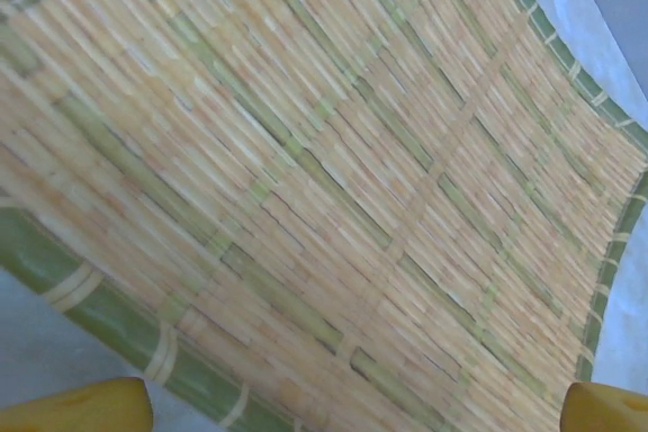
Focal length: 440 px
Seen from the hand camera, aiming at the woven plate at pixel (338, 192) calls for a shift up.
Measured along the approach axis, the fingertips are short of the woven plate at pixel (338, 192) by six centimetres.
